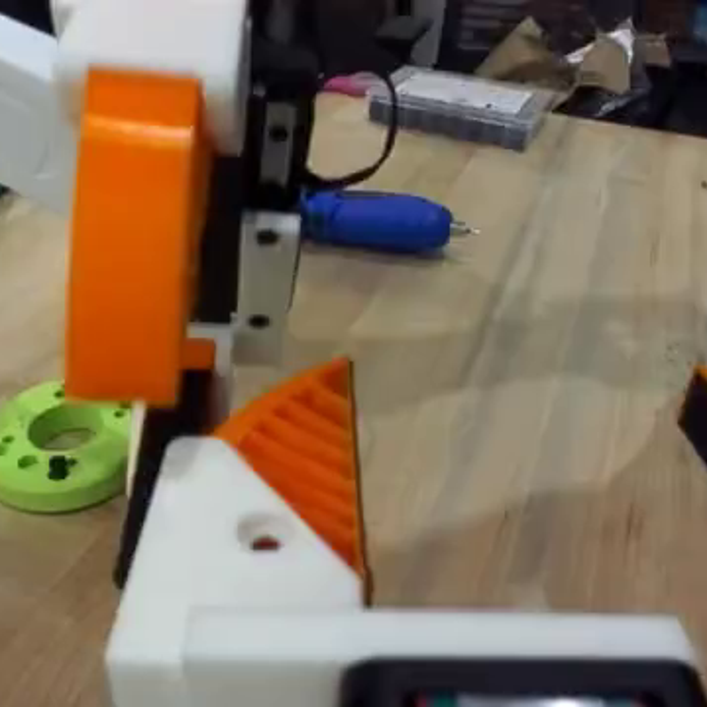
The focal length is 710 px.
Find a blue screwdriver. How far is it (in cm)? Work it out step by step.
Position in the image: (356, 218)
Edge pixels: (384, 251), (391, 192)
Size in pixels = sqrt((391 - 384)^2 + (251 - 192)^2) = 59 px
Physical size: about 4.7 cm
Depth = focal length * physical size / size in pixels = 710 * 4.7 / 59 = 56.6 cm
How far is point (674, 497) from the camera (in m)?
0.401
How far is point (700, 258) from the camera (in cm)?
63.1
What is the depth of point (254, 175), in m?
0.206
